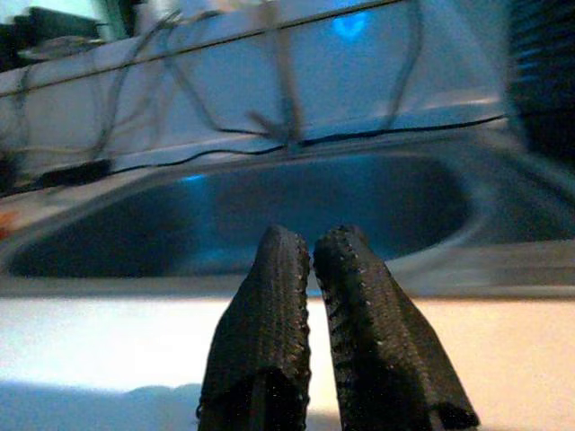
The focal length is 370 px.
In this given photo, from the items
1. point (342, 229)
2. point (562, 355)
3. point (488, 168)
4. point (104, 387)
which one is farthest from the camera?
point (488, 168)

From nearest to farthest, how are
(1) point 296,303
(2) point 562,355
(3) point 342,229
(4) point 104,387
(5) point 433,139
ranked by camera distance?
1. (1) point 296,303
2. (3) point 342,229
3. (2) point 562,355
4. (4) point 104,387
5. (5) point 433,139

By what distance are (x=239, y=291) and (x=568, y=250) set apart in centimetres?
18.5

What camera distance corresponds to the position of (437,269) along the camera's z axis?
0.189 meters

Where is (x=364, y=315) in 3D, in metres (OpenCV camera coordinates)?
(0.014, 0.019, 0.067)

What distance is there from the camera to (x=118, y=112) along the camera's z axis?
680 millimetres

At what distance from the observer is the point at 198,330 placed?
6.93 inches

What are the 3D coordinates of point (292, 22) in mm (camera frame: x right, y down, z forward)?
(9, -281, 537)

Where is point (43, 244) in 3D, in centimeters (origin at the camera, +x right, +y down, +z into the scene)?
(-26.7, 3.6, 39.8)

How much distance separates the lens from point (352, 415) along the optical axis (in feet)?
0.220

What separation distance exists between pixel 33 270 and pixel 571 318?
1.413 ft

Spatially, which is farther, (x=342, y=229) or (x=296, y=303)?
(x=342, y=229)

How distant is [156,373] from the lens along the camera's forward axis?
156 millimetres

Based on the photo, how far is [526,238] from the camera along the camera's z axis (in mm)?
202

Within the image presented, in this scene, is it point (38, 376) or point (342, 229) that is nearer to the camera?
point (342, 229)

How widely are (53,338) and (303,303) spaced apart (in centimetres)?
18.3

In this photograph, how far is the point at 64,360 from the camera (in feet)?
0.578

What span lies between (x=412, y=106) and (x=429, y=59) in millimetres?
68

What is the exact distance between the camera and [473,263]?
0.188 meters

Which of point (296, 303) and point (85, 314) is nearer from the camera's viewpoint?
point (296, 303)

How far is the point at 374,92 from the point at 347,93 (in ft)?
0.137

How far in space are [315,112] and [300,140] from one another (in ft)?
0.184

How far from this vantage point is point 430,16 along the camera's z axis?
0.495 metres
